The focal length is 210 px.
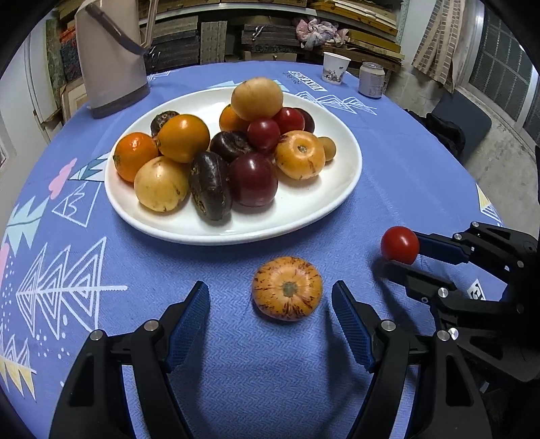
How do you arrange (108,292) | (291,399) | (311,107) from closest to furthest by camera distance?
1. (291,399)
2. (108,292)
3. (311,107)

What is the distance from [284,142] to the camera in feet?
0.53

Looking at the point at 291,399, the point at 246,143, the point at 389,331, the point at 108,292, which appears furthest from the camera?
the point at 246,143

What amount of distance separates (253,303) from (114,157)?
0.17 m

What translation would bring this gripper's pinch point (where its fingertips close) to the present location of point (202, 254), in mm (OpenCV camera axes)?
(-50, -17, 15)

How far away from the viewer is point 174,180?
13.7 cm

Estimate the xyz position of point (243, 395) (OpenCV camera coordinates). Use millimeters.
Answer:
(-16, 99, 94)

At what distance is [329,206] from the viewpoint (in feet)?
0.43

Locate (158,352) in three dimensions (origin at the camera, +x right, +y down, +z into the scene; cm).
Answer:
(-4.3, 4.7, 6.1)

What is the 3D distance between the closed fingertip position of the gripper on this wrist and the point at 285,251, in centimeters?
3.1

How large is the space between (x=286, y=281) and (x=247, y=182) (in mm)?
71

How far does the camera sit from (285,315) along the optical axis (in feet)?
0.35

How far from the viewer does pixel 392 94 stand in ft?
4.19

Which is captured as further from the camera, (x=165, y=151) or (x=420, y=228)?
(x=420, y=228)

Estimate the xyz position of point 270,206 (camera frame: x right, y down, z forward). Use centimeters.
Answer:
(0.0, -1.9, 16.5)

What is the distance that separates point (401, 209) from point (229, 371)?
0.705ft

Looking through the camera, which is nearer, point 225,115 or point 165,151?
point 165,151

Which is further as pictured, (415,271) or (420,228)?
(420,228)

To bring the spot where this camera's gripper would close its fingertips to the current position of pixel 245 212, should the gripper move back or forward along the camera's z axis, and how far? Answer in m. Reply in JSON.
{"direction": "forward", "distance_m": 0.029}

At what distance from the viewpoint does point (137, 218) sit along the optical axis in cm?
12.1

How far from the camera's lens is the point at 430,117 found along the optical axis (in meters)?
0.75

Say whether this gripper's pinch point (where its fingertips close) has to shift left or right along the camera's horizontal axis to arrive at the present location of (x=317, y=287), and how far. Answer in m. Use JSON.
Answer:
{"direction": "right", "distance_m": 0.026}

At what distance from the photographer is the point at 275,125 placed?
15.7 cm

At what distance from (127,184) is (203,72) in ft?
1.50

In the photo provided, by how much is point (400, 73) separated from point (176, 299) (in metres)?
1.99

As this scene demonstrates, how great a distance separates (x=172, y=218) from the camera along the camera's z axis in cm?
14.9

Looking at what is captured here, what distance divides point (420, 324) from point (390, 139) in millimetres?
284
